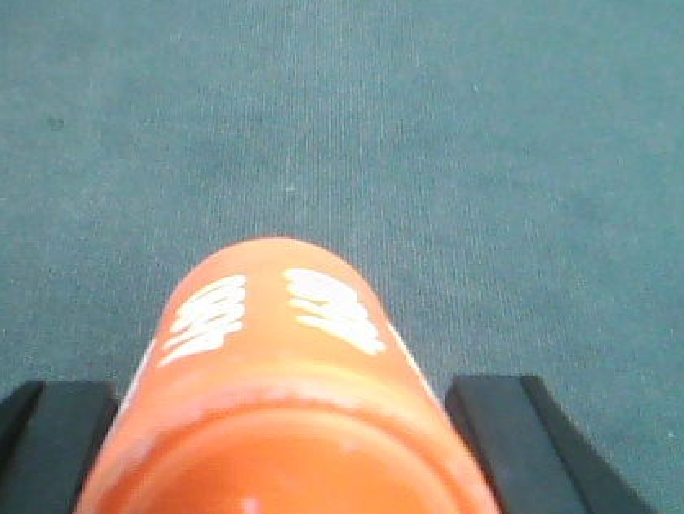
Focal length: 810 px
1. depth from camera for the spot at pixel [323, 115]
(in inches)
The spot at pixel [323, 115] sits about 17.3 in away.
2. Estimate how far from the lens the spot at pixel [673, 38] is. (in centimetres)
51.3 cm from the camera.
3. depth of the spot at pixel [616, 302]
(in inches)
Estimated at 15.4 in.
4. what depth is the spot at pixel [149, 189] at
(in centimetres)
About 39.5 cm.
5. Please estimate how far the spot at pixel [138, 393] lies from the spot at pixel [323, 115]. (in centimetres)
They're about 35.4 cm apart.
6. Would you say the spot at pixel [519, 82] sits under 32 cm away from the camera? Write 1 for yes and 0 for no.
0
